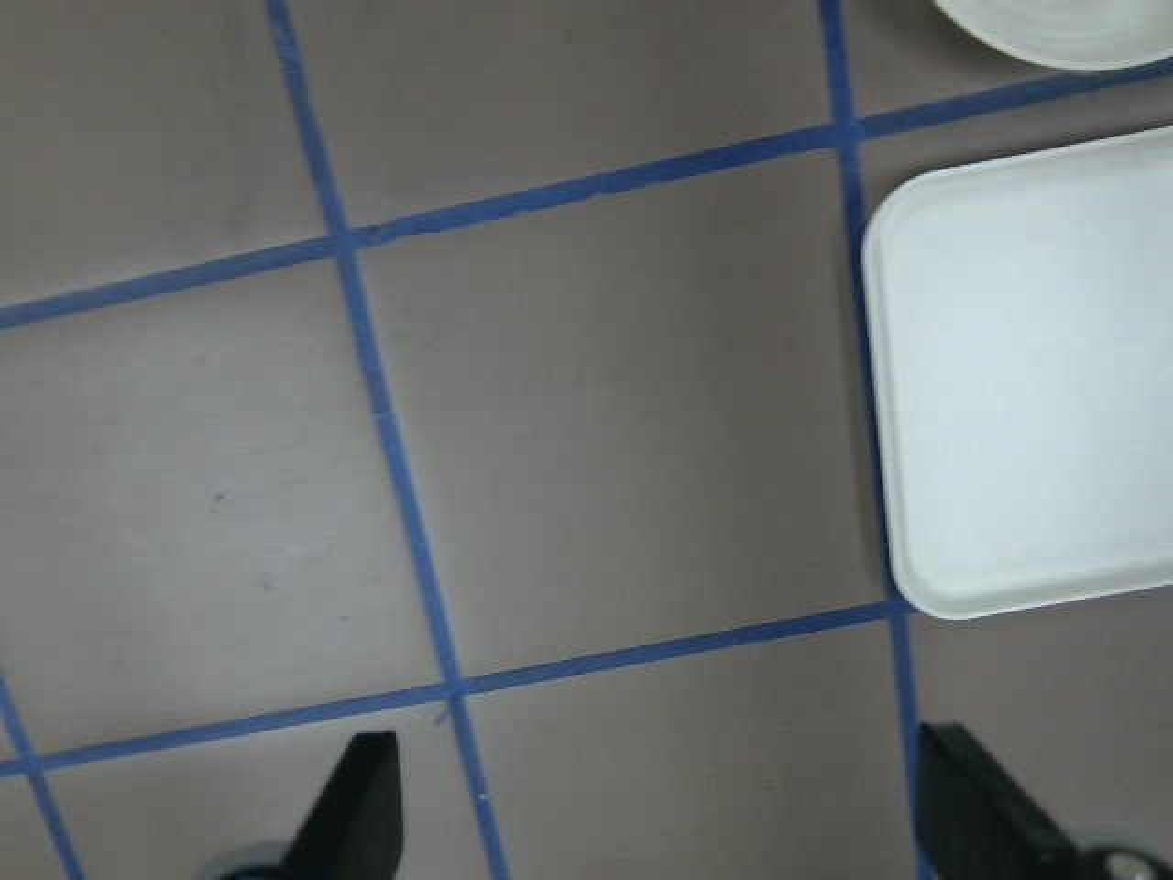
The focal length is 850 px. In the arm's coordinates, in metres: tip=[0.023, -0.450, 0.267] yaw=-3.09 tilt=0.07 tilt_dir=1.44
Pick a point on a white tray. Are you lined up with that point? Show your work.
White tray: at (1019, 274)
Going straight down, the gripper lands at: (622, 455)
Error right in the image ~ 0.191 m
Error up in the image ~ 0.084 m
Image right, in the arm's axes = (cos(yaw), sin(yaw)) = (cos(-3.09), sin(-3.09)) = (-0.999, -0.052)
Image up, in the arm's axes = (-sin(yaw), cos(yaw)) = (0.052, -0.999)
Move = error right * image right + error up * image up = 0.191 * (-0.999, -0.052) + 0.084 * (0.052, -0.999) = (-0.186, -0.094) m
New position = tip + move = (0.023, -0.450) + (-0.186, -0.094) = (-0.163, -0.544) m
Distance to move = sqrt((-0.186)**2 + (-0.094)**2) = 0.208 m
Lined up (within 0.02 m)? 0.208 >= 0.02, so no
